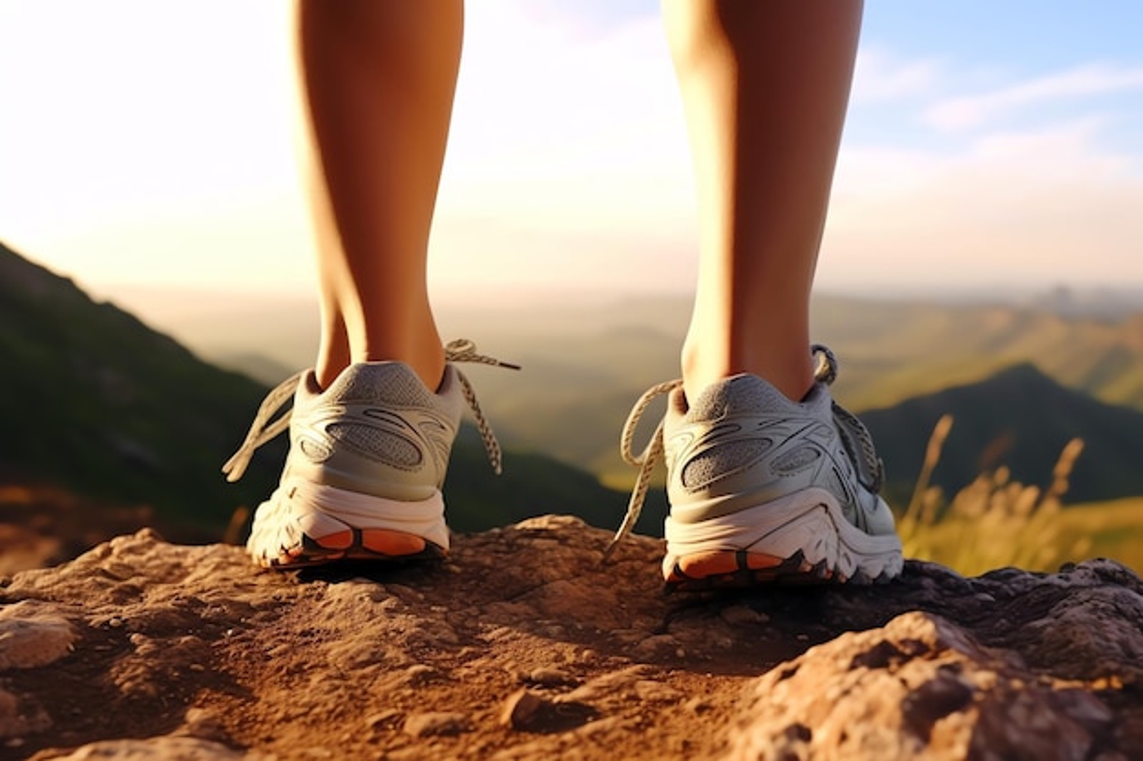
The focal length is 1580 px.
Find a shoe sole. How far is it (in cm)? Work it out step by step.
Pixel: (778, 548)
Opposite edges: (667, 550), (899, 542)
Size in pixels = √((899 - 667)² + (550 - 542)²) = 232 px
Actual size ≈ 8.7 cm
Depth = focal length · actual size / size in pixels = 1580 · 8.7 / 232 = 59.2 cm
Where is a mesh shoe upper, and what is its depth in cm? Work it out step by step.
Pixel: (767, 453)
Opposite edges: (663, 438), (879, 469)
Size in pixels = √((879 - 663)² + (469 - 438)²) = 218 px
Actual size ≈ 8.3 cm
Depth = focal length · actual size / size in pixels = 1580 · 8.3 / 218 = 60.2 cm
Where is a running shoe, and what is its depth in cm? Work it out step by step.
Pixel: (362, 462)
Opposite edges: (249, 550), (497, 360)
Size in pixels = √((497 - 249)² + (550 - 360)²) = 312 px
Actual size ≈ 12.5 cm
Depth = focal length · actual size / size in pixels = 1580 · 12.5 / 312 = 63.3 cm
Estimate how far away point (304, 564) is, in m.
0.62
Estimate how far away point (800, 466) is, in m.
0.60
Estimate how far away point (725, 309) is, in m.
0.60
